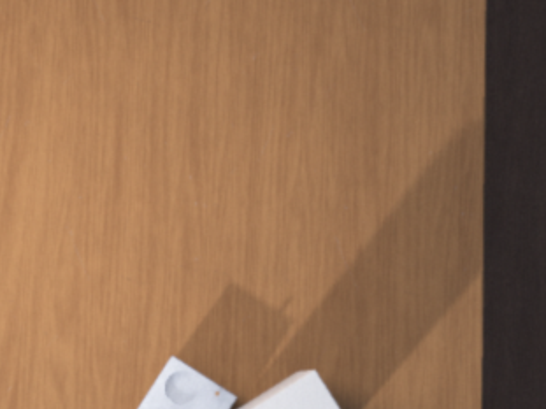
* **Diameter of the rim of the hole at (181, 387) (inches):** 1.4
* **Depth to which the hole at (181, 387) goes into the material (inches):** 0.3
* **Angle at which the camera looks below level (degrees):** 78
